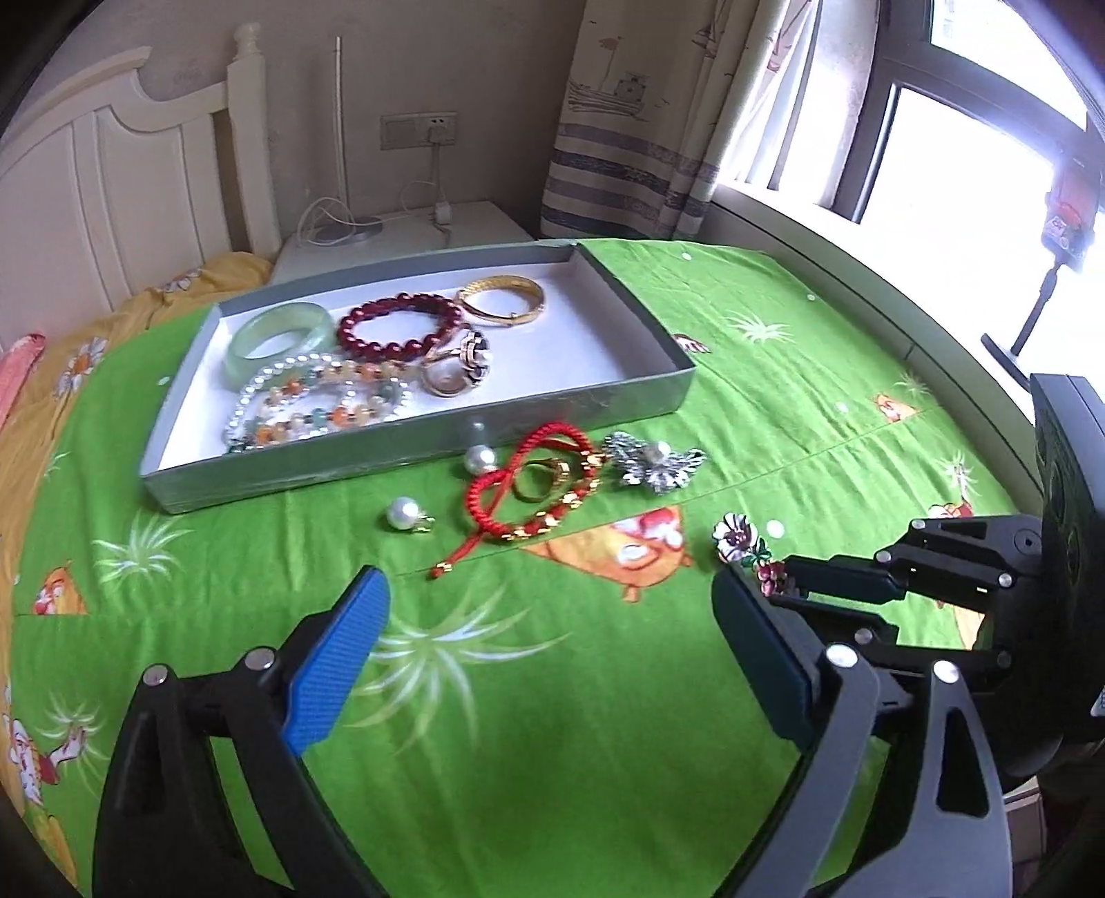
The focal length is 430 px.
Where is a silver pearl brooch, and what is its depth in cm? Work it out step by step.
Location: (642, 463)
Edge pixels: (607, 455), (692, 474)
Size in pixels = √((692 − 607)² + (474 − 455)²) = 87 px
Actual size ≈ 4.3 cm
Depth = focal length × actual size ÷ size in pixels = 430 × 4.3 ÷ 87 = 21.3 cm
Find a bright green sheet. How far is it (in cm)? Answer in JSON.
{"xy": [585, 740], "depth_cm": 12.5}
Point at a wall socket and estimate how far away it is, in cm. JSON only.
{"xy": [400, 132], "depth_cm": 71.7}
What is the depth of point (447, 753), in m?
0.117
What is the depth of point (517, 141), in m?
0.838
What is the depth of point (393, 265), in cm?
27.7
